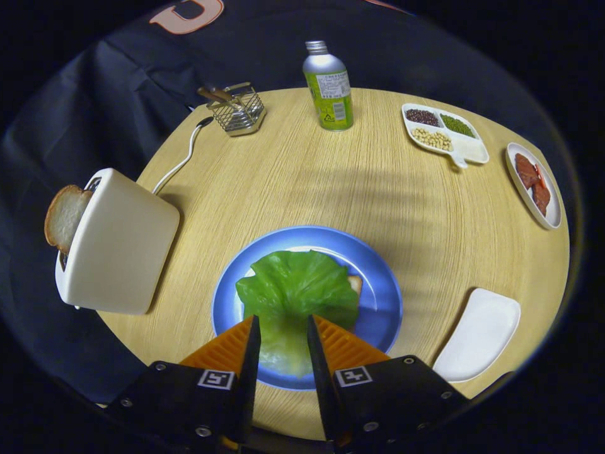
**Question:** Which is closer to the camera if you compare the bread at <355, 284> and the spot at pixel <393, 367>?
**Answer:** I'd say the spot at pixel <393, 367>.

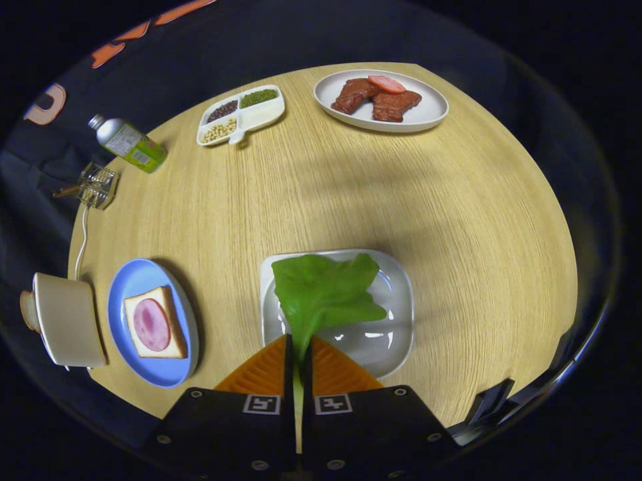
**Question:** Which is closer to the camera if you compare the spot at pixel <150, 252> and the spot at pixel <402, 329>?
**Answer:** I'd say the spot at pixel <402, 329>.

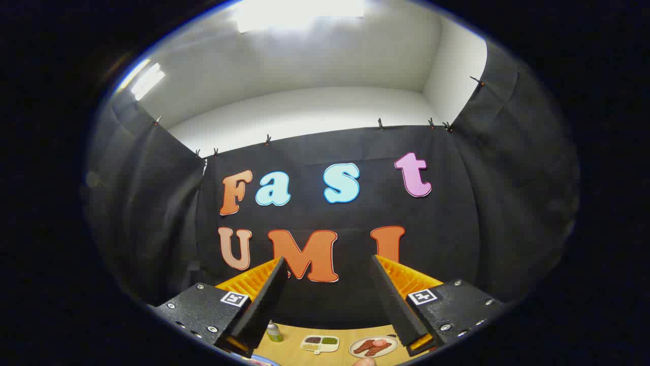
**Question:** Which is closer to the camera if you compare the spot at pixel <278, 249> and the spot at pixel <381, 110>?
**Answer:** I'd say the spot at pixel <278, 249>.

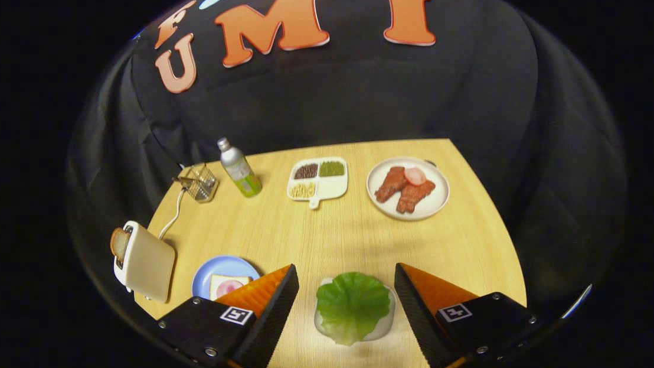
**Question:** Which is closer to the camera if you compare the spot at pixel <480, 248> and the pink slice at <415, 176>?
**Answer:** I'd say the spot at pixel <480, 248>.

